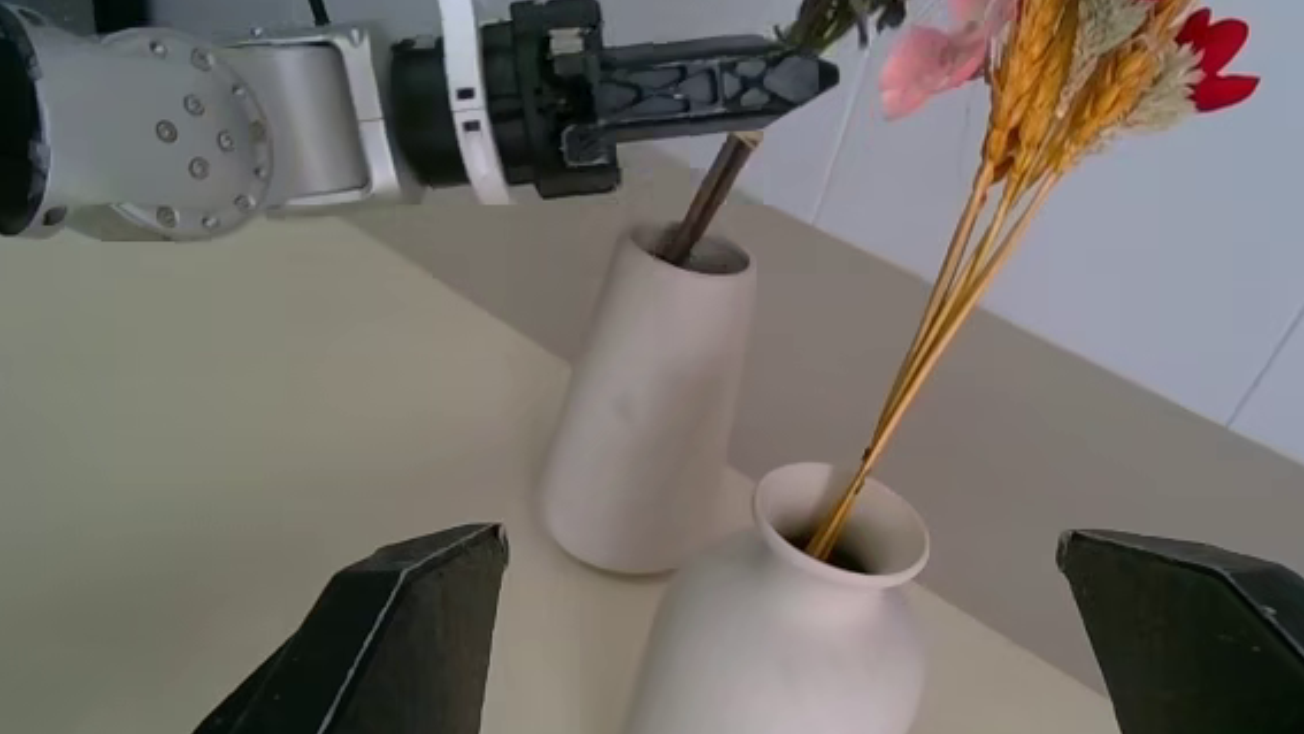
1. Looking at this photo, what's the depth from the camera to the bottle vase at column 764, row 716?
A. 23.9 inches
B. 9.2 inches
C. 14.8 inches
B
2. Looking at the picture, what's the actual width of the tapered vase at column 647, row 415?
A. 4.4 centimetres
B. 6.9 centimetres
B
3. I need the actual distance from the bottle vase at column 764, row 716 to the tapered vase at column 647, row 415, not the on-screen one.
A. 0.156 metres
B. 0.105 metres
A
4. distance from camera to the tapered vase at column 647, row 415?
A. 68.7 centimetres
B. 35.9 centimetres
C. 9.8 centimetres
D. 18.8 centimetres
B
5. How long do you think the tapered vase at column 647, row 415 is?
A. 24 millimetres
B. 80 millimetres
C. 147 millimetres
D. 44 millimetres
C
